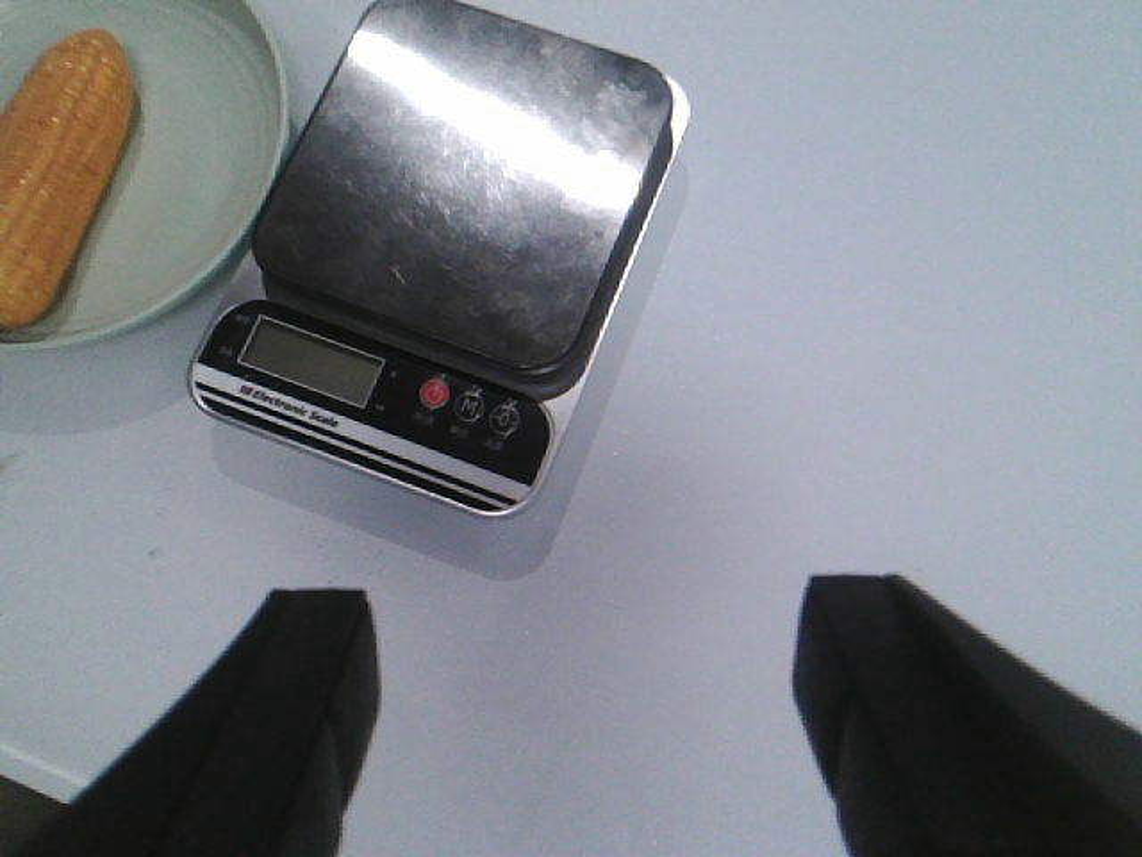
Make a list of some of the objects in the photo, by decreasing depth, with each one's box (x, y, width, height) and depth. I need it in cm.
1. pale green plate: [0, 0, 289, 350]; 39.2 cm
2. black electronic scale: [191, 0, 498, 514]; 34.2 cm

